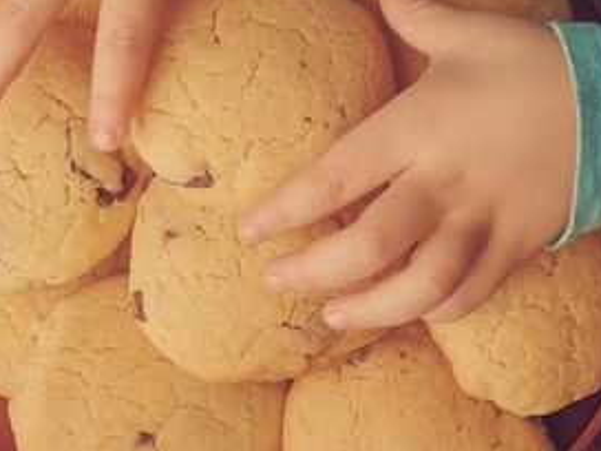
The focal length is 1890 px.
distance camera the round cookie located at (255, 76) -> 45.7 cm
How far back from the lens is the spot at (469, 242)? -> 46.7 cm
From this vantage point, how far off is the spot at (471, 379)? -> 48.2 cm
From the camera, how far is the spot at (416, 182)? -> 46.3 cm
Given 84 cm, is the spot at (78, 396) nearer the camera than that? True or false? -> true
